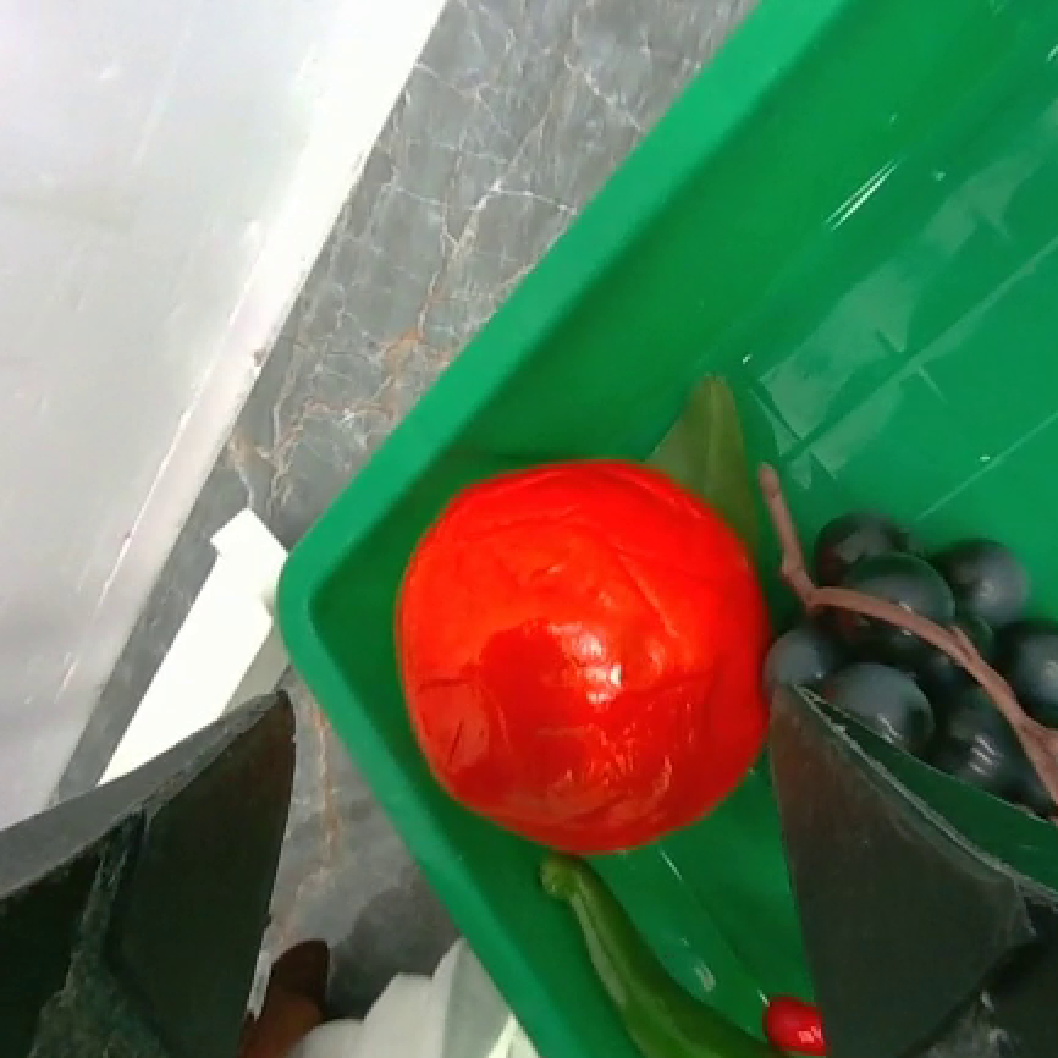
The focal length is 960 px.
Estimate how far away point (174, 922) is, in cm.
10.0
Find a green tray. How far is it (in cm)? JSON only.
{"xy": [981, 245], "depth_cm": 18.5}
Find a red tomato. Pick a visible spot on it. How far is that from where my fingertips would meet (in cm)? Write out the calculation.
Where the fingertips would meet: pixel (530, 710), depth ≈ 14.9 cm
Red tomato: pixel (585, 629), depth ≈ 16.8 cm
Ahead = object depth - fingertip depth = 16.8 - 14.9 = 1.9 cm
Right of the fingertips ≈ 0.9 cm
Down from the fingertips ≈ -1.2 cm
Straight-line distance = √(ahead² + right² + down²) = √(1.9² + 0.9² + (-1.2)²) = 2.4 cm
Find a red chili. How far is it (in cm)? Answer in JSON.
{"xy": [790, 1025], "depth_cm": 18.4}
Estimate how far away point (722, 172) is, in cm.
15.9
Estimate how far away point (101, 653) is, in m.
0.36
